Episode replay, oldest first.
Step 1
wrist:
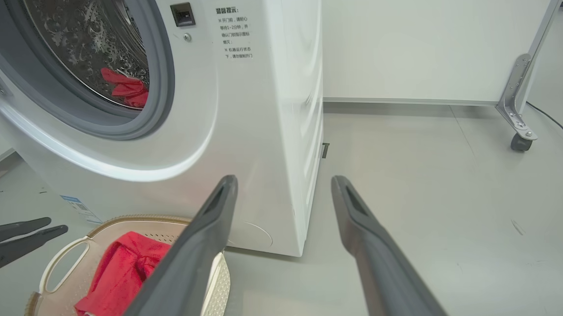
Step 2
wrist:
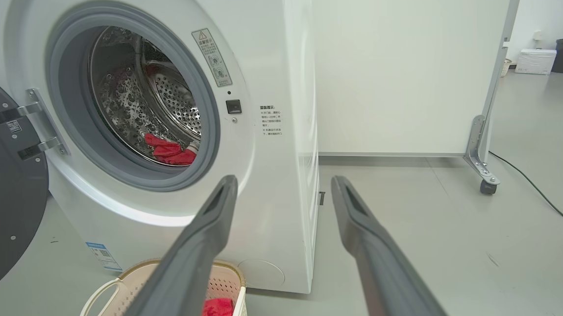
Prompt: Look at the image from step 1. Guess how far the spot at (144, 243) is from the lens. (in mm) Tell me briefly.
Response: 368mm or so.

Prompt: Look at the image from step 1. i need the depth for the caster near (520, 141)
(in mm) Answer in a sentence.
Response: I'd say 696mm.

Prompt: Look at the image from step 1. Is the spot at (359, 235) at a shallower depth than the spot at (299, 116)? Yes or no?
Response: yes

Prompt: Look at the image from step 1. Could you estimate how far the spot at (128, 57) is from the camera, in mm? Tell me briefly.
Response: 577mm.

